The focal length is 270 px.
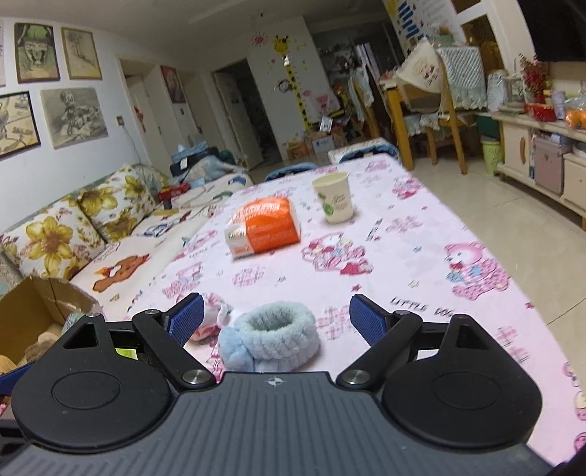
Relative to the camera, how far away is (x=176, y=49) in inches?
98.58

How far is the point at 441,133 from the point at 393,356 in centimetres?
185.2

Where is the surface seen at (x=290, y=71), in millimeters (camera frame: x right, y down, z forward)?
(123, -2139, 3051)

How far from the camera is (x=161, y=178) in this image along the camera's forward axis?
1671 millimetres

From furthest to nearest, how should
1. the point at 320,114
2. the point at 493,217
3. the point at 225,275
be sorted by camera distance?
1. the point at 320,114
2. the point at 493,217
3. the point at 225,275

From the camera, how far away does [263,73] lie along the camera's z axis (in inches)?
121.22

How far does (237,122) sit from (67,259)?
3309 mm

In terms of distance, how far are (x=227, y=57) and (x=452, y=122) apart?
298.8cm

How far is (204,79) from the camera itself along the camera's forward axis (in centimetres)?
297.6

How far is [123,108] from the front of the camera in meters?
1.650

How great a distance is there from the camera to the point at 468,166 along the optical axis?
1.410 m

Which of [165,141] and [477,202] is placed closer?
[477,202]

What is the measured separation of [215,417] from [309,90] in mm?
3672

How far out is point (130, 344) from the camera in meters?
0.080

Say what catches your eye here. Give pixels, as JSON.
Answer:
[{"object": "blue wristband", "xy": [271, 335]}]

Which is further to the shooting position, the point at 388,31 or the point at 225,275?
the point at 388,31

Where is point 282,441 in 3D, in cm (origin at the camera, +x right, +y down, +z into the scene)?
(0.0, 3.7, 3.8)

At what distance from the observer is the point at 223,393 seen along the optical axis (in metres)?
0.051
